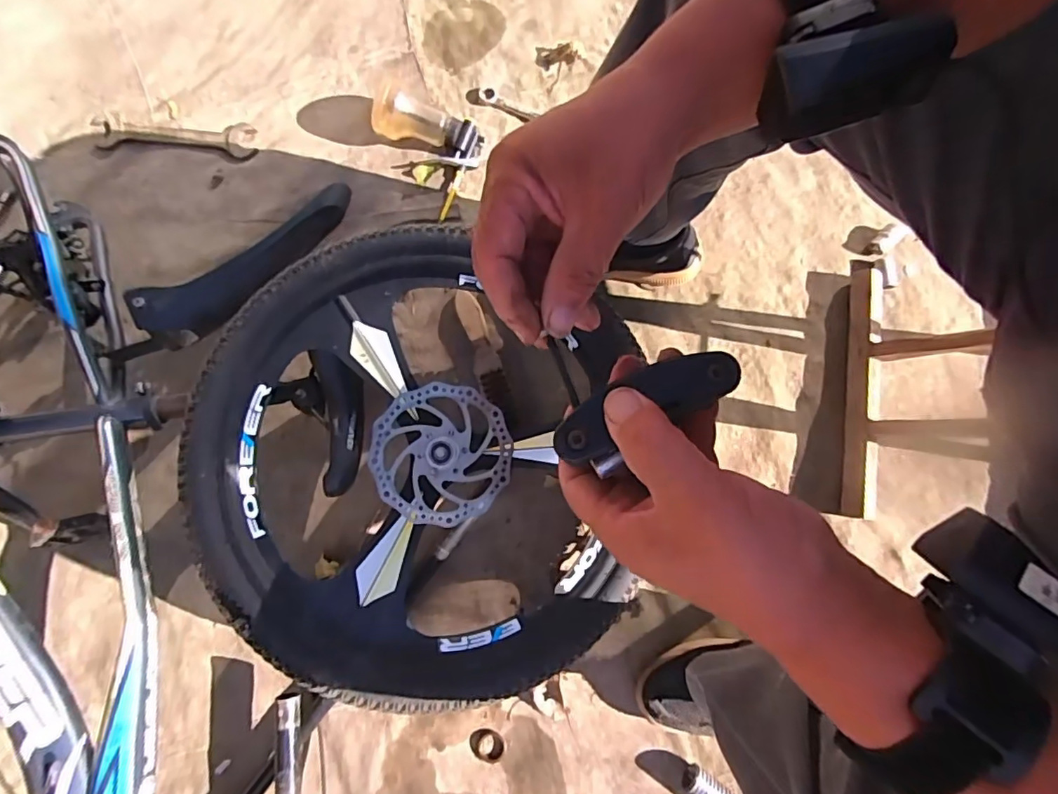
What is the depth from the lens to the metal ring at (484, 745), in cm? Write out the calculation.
Opposite edges: (469, 745), (505, 745)
Real span across the view: about 4.6 cm
Span in the image = 505 - 469 = 36 px
Focal length: about 550 px
Depth = focal length * real span / span in the image = 550 * 4.6 / 36 = 70.3 cm
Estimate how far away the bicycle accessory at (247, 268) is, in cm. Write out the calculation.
Opposite edges: (131, 318), (349, 205)
Real span across the view: about 32.5 cm
Span in the image = sqrt((349 - 131)^2 + (318 - 205)^2) = 246 px
Depth = focal length * real span / span in the image = 550 * 32.5 / 246 = 72.7 cm
